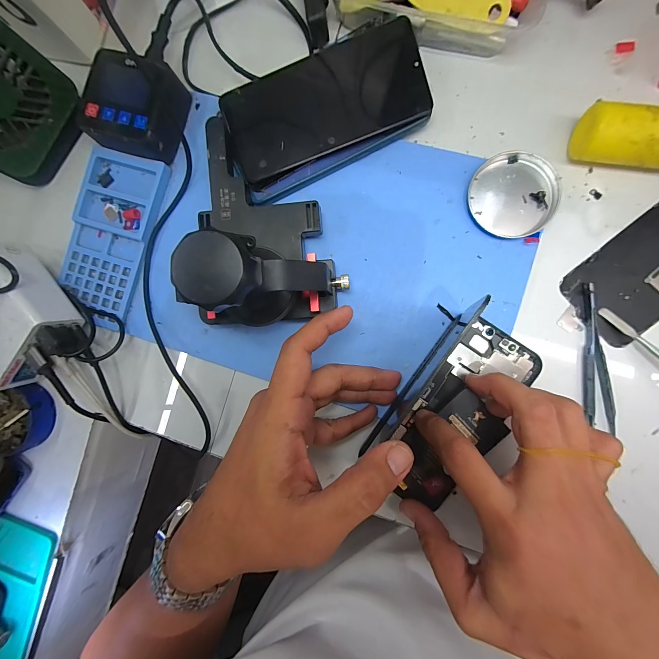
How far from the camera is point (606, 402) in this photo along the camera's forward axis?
229 millimetres

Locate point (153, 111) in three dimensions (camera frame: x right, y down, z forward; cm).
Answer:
(-13.9, -17.2, 24.0)

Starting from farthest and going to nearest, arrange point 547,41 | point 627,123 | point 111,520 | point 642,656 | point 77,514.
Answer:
point 111,520 → point 77,514 → point 547,41 → point 627,123 → point 642,656

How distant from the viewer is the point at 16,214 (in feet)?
0.950

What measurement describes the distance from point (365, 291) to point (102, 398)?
0.806ft

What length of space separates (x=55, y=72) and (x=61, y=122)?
3.9 centimetres

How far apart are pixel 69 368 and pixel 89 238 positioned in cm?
11.6

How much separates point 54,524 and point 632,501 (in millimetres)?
483

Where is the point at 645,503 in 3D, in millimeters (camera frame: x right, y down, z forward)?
(235, 130, 226)

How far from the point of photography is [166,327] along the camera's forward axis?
0.264m

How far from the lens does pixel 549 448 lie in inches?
6.46

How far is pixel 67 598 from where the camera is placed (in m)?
0.310

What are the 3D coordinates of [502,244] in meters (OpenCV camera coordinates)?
(0.135, -0.067, 0.237)

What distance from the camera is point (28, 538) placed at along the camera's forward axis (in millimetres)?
285

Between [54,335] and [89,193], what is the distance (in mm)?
130

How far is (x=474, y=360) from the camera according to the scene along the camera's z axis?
23.0 centimetres

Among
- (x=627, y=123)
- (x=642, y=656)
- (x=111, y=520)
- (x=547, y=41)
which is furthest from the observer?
(x=111, y=520)

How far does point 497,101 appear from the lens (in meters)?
0.251

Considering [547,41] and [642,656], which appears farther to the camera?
[547,41]

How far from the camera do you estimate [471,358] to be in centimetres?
23.1

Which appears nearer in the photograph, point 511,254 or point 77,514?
point 511,254

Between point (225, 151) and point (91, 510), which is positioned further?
point (91, 510)

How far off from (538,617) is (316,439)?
14.9 centimetres
